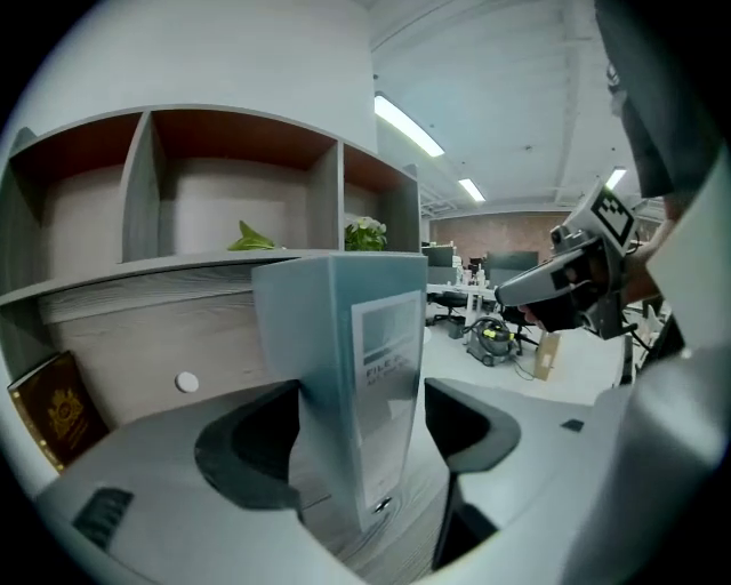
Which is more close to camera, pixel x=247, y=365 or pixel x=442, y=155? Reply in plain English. Pixel x=247, y=365.
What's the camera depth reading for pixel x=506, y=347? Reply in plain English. It's 146.7 centimetres away.
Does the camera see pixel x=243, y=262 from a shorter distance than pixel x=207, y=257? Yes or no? No.
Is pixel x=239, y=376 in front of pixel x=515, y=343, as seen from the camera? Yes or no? Yes.
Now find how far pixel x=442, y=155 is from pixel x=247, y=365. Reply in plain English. ~354.7 centimetres
